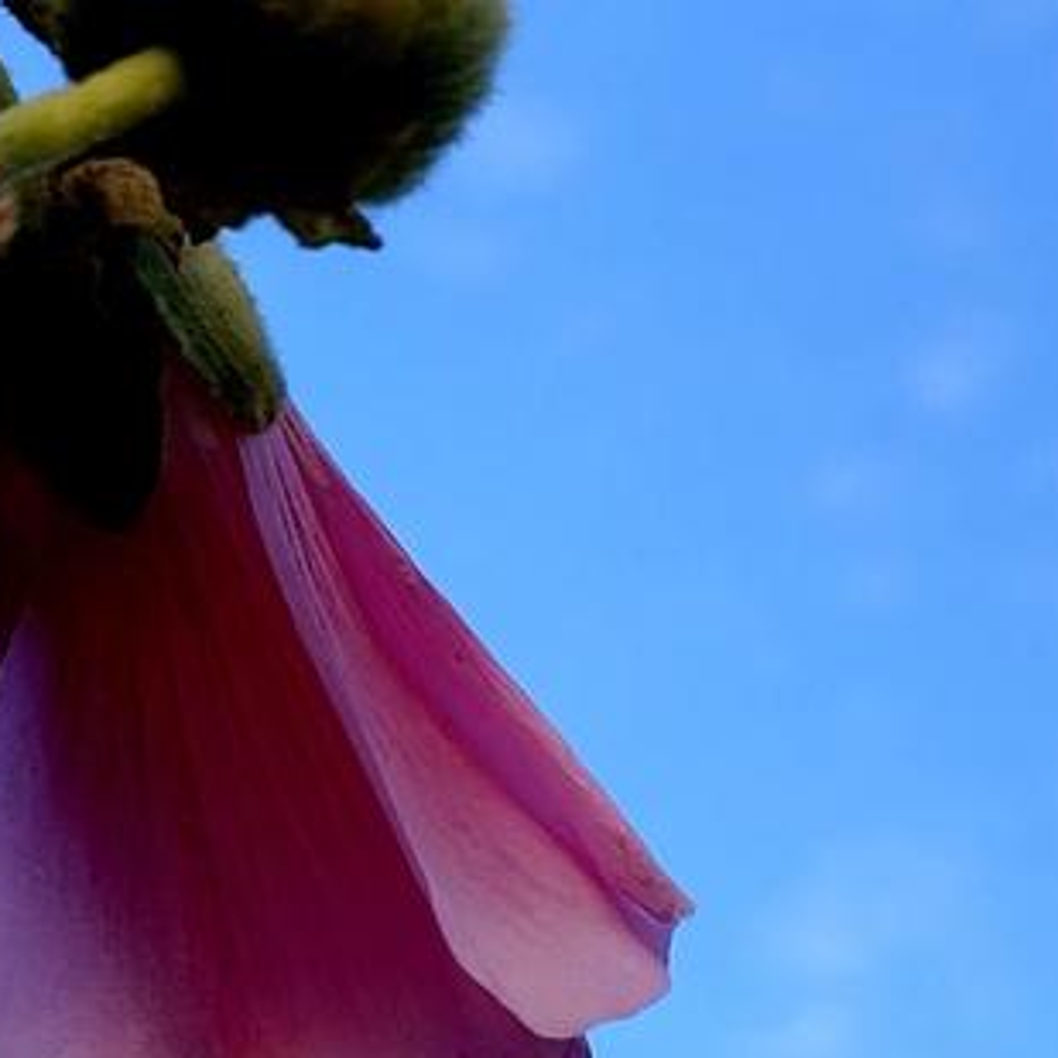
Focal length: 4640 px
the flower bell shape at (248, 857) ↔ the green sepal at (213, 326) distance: 3.7 centimetres.
